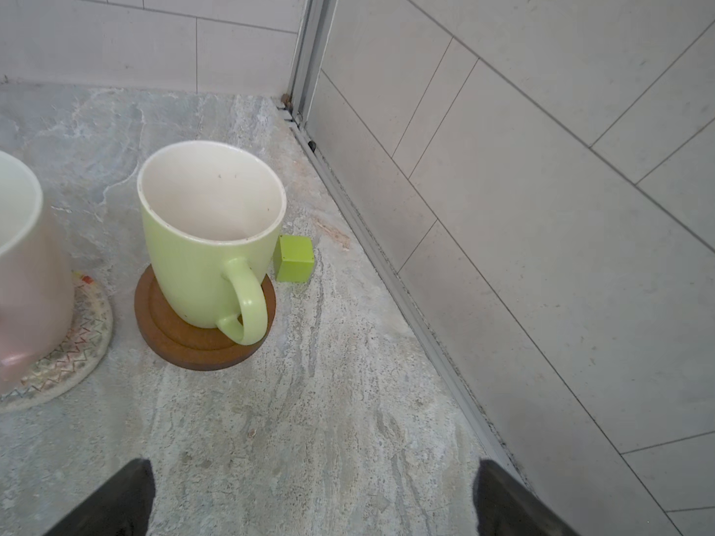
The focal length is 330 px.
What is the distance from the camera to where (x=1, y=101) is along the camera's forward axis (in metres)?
0.296

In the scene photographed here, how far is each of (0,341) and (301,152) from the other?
35.6 centimetres

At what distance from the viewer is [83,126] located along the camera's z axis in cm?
31.8

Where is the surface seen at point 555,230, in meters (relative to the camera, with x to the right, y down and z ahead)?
(0.154, -0.027, 0.293)

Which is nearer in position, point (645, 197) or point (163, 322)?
point (163, 322)

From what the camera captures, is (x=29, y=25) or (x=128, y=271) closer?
(x=128, y=271)

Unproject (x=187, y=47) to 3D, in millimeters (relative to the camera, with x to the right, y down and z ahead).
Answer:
(-225, -270, 419)

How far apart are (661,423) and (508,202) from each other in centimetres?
18.2

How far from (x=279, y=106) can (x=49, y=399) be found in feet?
1.520

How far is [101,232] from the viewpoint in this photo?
0.842 feet

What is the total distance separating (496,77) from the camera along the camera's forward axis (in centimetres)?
31.1

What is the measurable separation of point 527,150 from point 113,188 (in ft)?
1.212

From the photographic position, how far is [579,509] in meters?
0.308

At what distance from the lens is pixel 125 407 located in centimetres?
19.2

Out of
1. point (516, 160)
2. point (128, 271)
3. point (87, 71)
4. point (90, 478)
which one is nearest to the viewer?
point (90, 478)

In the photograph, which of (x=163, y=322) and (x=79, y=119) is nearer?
(x=163, y=322)

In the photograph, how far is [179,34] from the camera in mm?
406

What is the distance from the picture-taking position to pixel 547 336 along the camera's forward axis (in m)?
0.309

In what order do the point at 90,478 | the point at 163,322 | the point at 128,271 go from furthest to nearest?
the point at 128,271
the point at 163,322
the point at 90,478

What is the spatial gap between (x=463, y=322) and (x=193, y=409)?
27.8cm

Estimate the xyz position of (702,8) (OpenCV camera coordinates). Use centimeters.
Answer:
(18.6, -13.3, 22.3)

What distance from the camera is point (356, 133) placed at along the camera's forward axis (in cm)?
45.7

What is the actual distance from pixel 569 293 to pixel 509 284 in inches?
1.85
